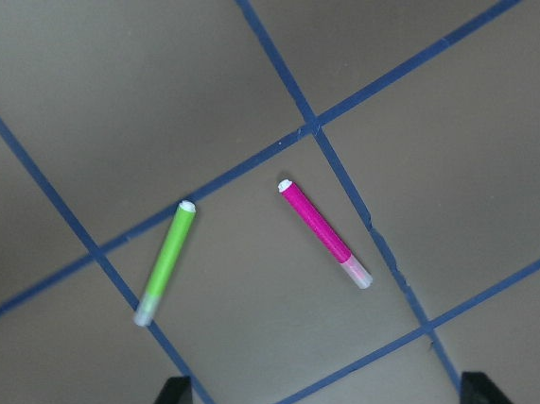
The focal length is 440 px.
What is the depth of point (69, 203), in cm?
40.8
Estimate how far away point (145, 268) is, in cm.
42.6
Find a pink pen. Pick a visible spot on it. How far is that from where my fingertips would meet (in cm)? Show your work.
Where the fingertips would meet: at (323, 384), depth ~ 16.0 cm
Pink pen: at (290, 191), depth ~ 39.9 cm
Ahead = object depth - fingertip depth = 39.9 - 16.0 = 23.9 cm
Right of the fingertips ~ -1.2 cm
Down from the fingertips ~ -9.0 cm
Distance = sqrt(ahead**2 + right**2 + down**2) = sqrt(23.9**2 + (-1.2)**2 + (-9.0)**2) = 25.6 cm
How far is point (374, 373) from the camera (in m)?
0.465
